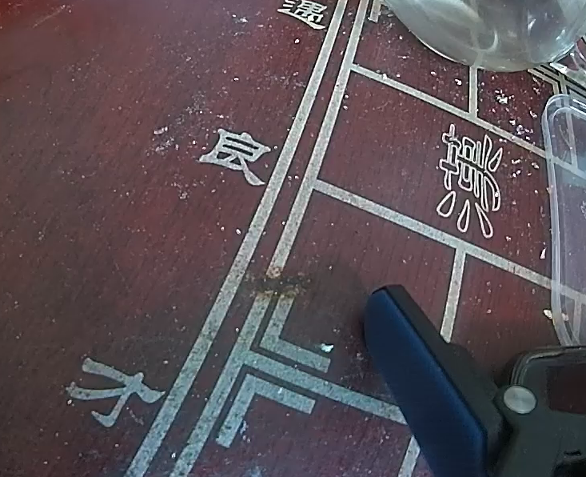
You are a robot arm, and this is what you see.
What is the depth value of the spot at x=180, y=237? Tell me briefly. It's roughly 11.9 centimeters from the lens.
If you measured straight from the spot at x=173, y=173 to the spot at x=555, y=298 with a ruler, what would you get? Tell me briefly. Best guess: 12.1 centimeters.
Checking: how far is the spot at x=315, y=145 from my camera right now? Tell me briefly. Its depth is about 14.2 centimeters.
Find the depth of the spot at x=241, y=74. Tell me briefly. Maybe 14.7 centimeters.
